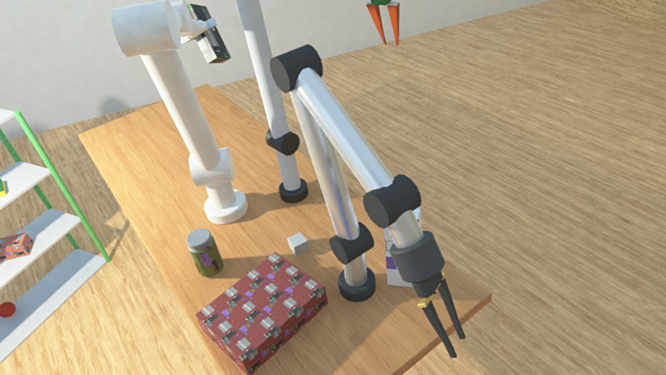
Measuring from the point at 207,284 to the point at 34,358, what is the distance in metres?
1.285

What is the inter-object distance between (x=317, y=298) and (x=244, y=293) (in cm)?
15.3

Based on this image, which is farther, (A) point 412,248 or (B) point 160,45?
(B) point 160,45

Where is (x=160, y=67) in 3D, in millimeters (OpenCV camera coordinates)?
(-323, -225, 877)

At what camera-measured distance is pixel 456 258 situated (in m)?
2.012

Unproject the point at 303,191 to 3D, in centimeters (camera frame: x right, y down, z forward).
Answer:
(-7.9, 1.1, 125.6)

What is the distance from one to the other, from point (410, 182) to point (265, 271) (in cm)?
44.3

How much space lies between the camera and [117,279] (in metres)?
2.152

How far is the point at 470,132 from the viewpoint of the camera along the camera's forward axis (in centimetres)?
273.4

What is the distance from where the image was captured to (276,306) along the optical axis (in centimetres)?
93.8

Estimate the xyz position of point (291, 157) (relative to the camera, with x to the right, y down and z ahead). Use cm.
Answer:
(-10.6, -7.7, 119.5)

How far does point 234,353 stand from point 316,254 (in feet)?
1.051

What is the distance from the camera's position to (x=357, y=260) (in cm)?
93.3

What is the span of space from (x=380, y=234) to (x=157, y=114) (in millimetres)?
1073

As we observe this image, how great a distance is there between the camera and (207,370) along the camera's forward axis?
173.8cm

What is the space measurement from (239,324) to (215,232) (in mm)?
359

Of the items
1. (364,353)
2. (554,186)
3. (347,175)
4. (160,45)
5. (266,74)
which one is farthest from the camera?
(347,175)

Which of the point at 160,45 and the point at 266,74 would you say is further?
the point at 266,74

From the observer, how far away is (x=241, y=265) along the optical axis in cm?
111.3

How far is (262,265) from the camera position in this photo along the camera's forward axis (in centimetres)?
102.8

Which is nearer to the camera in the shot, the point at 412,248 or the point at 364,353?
the point at 412,248

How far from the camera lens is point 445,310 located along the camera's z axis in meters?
0.952

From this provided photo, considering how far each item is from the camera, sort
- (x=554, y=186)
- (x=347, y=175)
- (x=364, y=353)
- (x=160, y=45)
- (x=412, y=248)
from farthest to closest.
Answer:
(x=347, y=175) > (x=554, y=186) > (x=364, y=353) > (x=160, y=45) > (x=412, y=248)
